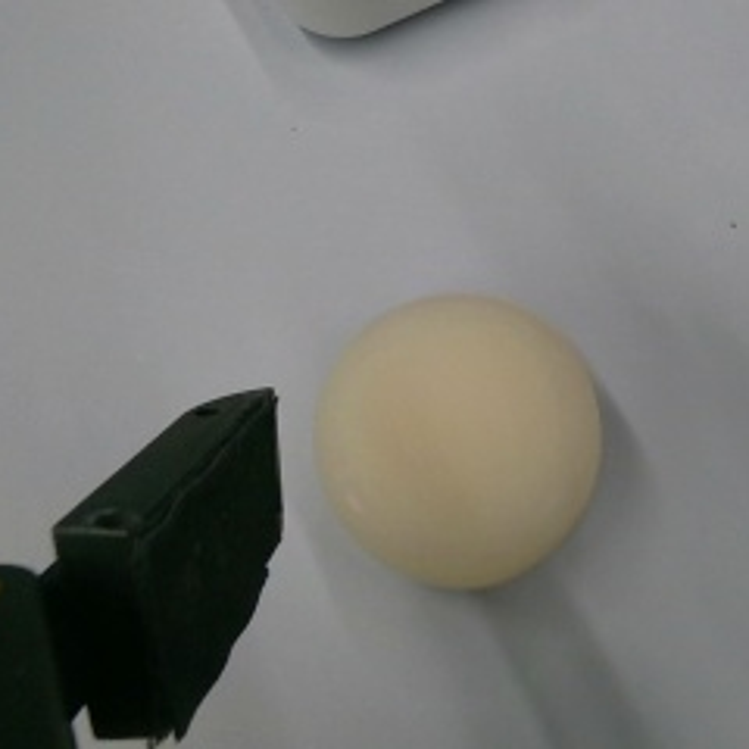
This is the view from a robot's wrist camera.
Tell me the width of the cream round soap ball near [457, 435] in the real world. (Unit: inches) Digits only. 2.5
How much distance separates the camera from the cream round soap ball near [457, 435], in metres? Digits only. 0.148
